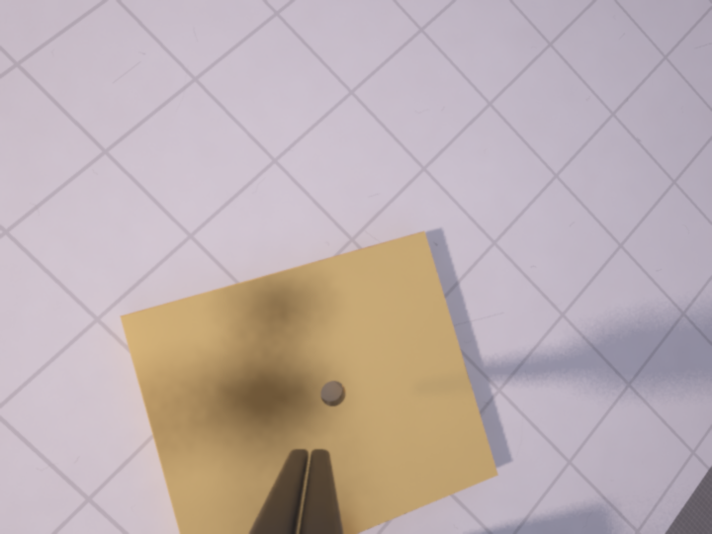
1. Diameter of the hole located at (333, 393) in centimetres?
1.0
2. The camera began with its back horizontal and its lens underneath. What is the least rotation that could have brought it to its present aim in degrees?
11
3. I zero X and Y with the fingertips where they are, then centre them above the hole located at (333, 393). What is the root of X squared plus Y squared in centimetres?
1.5
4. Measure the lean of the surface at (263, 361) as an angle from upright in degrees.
90
